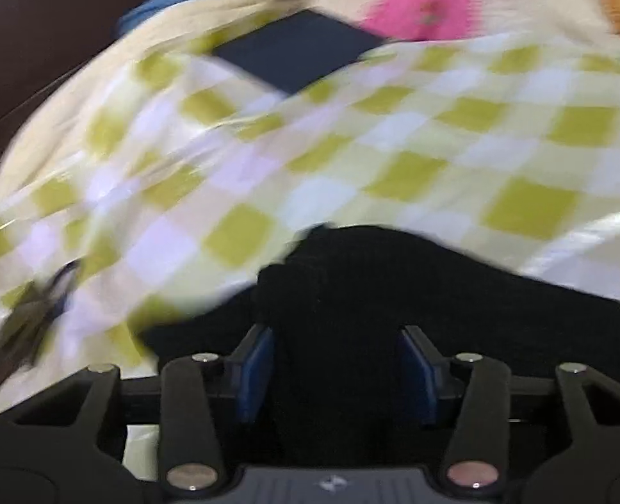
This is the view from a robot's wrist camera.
Estimate how far from the lens the spot at (301,141) is. No need to be exact.
Somewhere near 47cm.
Please report the distance between the lens and the spot at (314,203). No need to be exact.
Approximately 39cm.
what is distance of the spot at (334,214) to the camera
No need to be exact.
Roughly 37cm.
How far off is the spot at (35,430) from whoever took this picture? No need to be exact.
6cm from the camera.
Tell me if the spot at (539,170) is beyond 15cm from the camera. (yes/no)
yes
What's the z-distance of the spot at (613,348) from the camera? No need to be exact.
It's about 18cm away.
Distance between the spot at (301,141) and the spot at (6,480) please
No need to be exact.
Estimated: 44cm.
Please estimate how far the spot at (35,430) lies from the spot at (613,348). No need to be exact.
Somewhere around 22cm.
